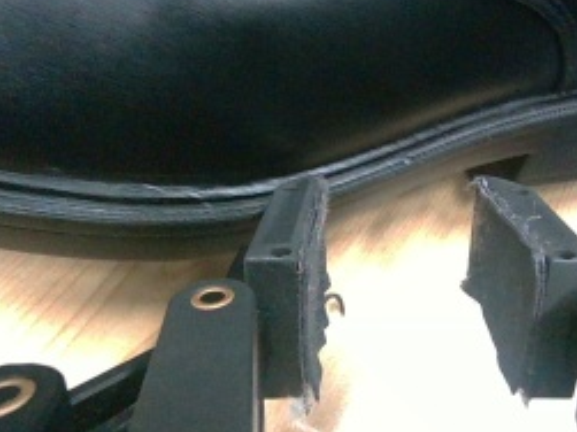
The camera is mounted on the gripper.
Operator: ok so pixel (293, 290) and pixel (51, 113), which one is further away from the camera in this shot
Robot: Pixel (51, 113), by depth.
Operator: Which is further off, pixel (279, 159) or pixel (364, 240)?
Robot: The farther one is pixel (364, 240).
Operator: Quick one: depth of pixel (401, 414)?
Robot: The depth is 5.5in.
